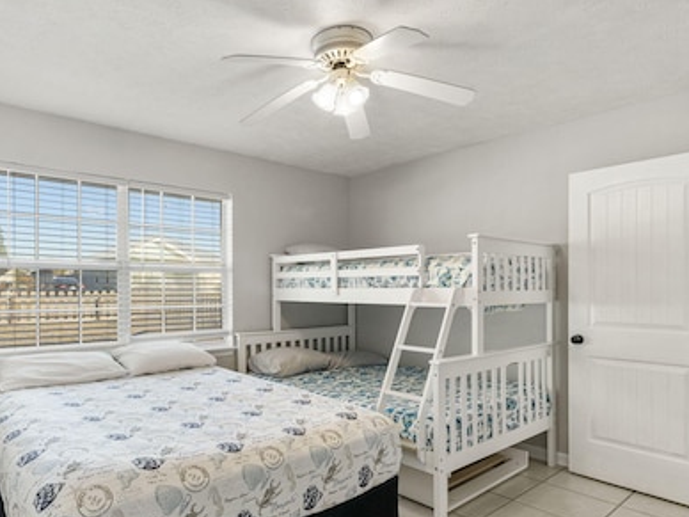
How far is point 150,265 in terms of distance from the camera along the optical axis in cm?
365

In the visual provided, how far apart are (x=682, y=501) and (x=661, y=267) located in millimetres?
1400

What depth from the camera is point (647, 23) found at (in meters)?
2.49

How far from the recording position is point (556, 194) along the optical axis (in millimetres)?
3831

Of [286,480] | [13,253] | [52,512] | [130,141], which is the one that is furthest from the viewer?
[130,141]

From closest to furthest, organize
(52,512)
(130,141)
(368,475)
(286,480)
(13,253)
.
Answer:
(52,512)
(286,480)
(368,475)
(13,253)
(130,141)

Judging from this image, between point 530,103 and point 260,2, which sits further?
point 530,103

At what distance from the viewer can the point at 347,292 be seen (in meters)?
3.77

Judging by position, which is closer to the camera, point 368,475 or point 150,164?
point 368,475

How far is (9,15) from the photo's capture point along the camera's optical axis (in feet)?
6.66

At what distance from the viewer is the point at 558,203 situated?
3822 mm

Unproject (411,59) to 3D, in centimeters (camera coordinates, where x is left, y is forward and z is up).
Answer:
(-33, 268, 104)

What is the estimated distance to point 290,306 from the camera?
4.58m

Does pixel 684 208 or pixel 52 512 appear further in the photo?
pixel 684 208

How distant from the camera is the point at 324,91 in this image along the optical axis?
239cm

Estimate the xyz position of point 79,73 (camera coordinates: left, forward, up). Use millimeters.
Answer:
(1510, 2601, 1040)

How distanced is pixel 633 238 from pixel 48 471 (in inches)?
137

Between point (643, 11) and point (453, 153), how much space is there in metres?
2.08

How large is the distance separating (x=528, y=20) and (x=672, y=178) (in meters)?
1.53

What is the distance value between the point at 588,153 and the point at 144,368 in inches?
136

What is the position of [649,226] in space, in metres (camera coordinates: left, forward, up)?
(-1.85, 3.28, 0.18)

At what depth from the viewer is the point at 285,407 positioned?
2376mm

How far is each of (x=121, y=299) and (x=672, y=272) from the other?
145 inches
